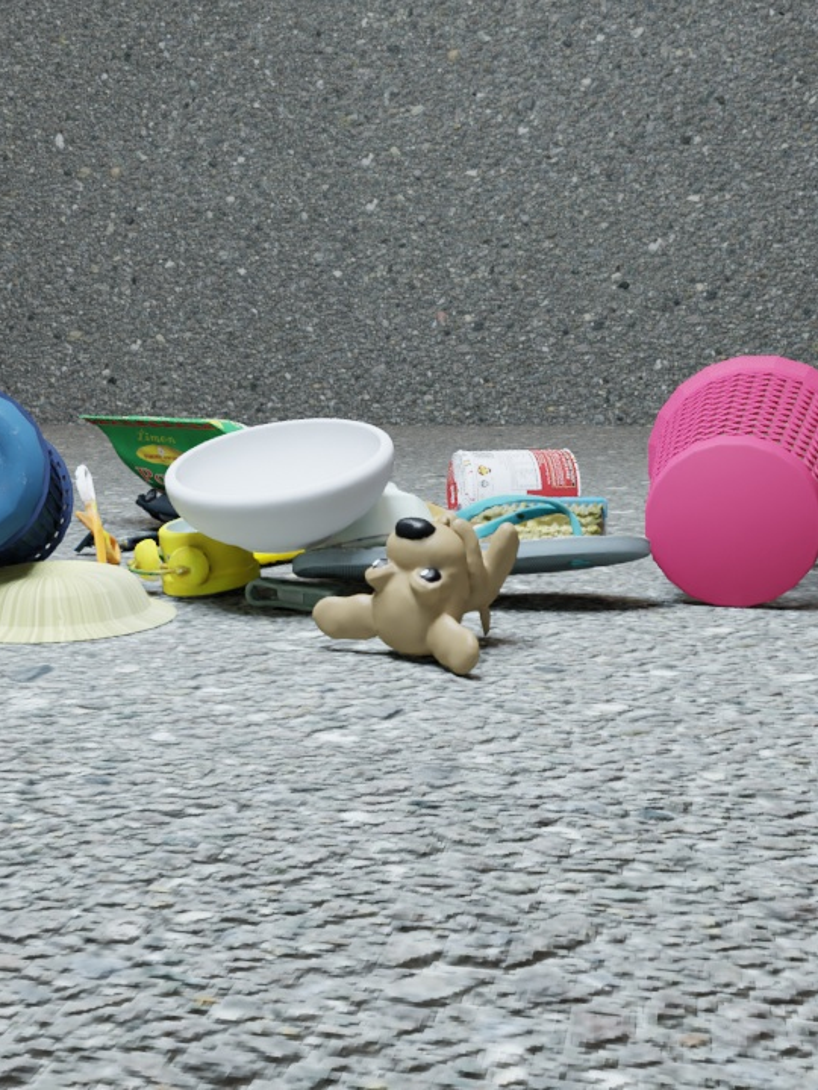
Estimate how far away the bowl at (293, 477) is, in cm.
107.2
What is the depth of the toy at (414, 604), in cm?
90.3
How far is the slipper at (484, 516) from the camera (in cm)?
106.3
